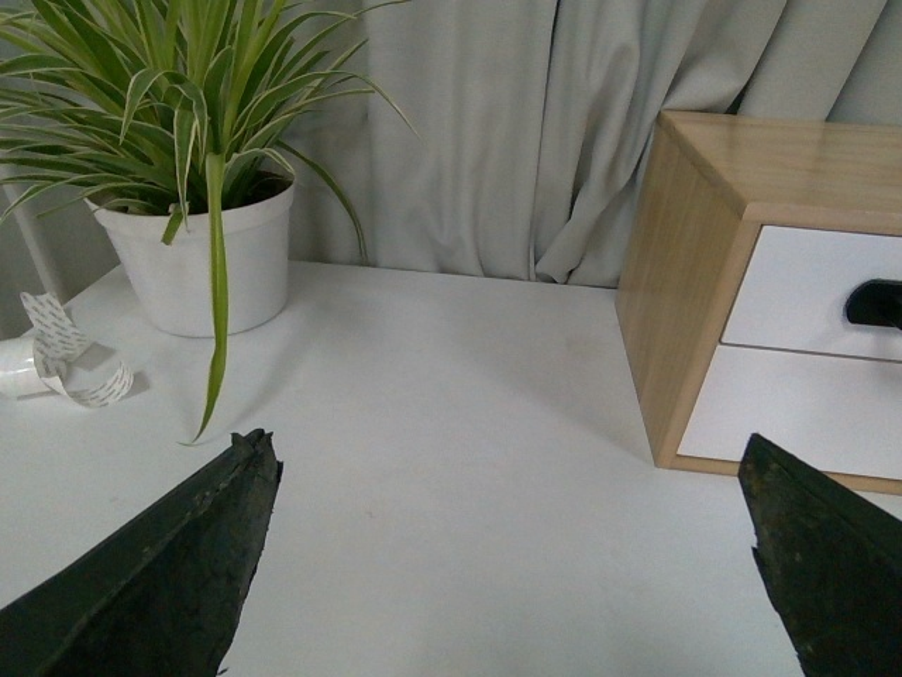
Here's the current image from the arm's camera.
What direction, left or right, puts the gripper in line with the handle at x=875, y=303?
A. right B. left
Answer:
A
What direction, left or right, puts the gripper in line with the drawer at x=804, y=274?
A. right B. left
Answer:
A
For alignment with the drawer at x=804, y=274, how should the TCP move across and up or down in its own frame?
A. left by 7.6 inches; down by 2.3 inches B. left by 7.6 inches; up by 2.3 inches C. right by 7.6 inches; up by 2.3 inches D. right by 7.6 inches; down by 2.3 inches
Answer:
D
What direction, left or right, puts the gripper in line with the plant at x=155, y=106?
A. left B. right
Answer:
A
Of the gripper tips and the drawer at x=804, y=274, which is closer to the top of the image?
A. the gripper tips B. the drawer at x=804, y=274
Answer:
B
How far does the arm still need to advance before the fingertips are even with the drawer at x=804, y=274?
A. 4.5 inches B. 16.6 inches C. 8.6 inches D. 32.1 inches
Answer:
C
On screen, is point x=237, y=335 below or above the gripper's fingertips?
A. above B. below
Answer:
A
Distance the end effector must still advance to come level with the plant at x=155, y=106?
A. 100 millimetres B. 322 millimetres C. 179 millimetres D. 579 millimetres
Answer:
B
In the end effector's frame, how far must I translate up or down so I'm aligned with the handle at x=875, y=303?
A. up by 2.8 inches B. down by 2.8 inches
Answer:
B
